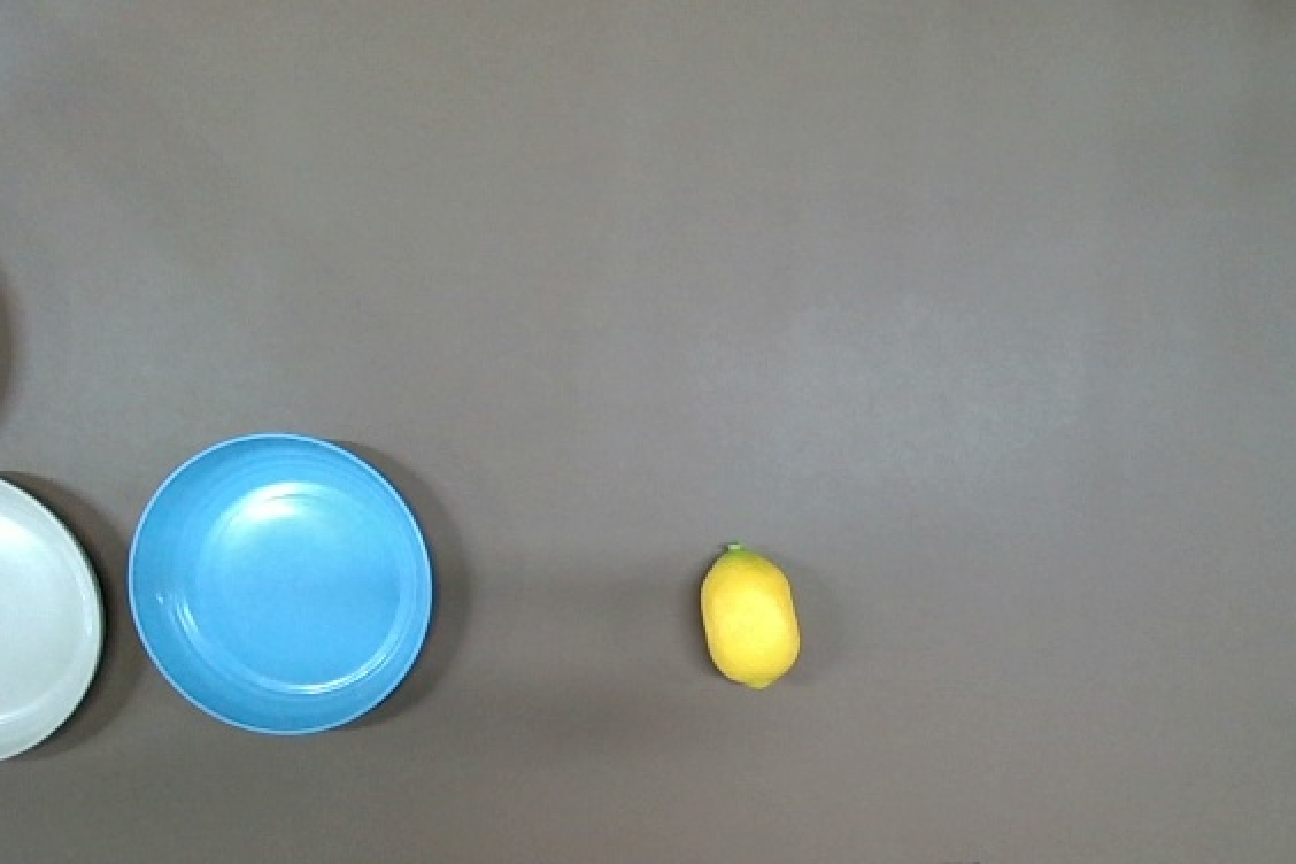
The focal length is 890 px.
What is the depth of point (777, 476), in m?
0.60
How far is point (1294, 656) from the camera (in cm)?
60.7
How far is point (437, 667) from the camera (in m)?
0.61
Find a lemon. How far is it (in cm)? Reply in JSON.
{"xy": [747, 610], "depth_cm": 54.0}
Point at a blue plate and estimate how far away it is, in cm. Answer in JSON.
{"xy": [279, 568], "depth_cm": 59.1}
